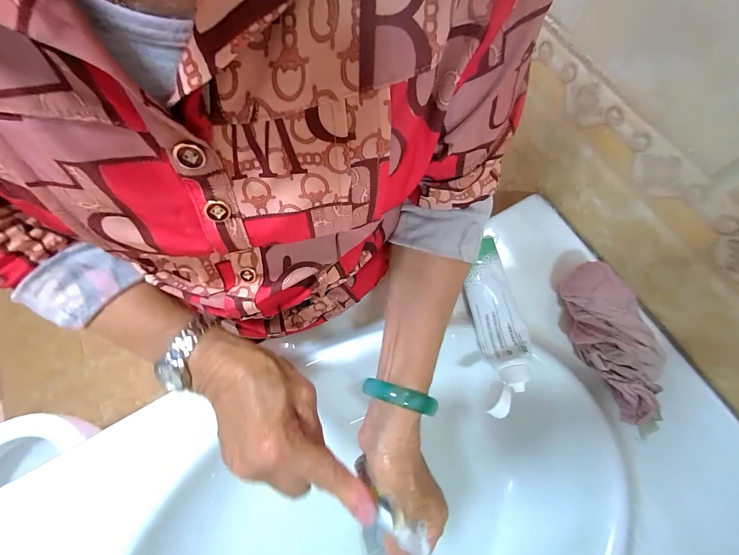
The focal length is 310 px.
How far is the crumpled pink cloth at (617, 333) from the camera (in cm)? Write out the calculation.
Edge pixels: (572, 268), (659, 417)
True size ≈ 18.1 cm
Size in pixels = √((659 − 572)² + (417 − 268)²) = 173 px
Distance from the camera = focal length × true size ÷ size in pixels = 310 × 18.1 ÷ 173 = 32.4 cm
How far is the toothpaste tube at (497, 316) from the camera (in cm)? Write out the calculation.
Edge pixels: (485, 236), (516, 392)
True size ≈ 17.4 cm
Size in pixels = √((516 − 485)² + (392 − 236)²) = 159 px
Distance from the camera = focal length × true size ÷ size in pixels = 310 × 17.4 ÷ 159 = 33.9 cm
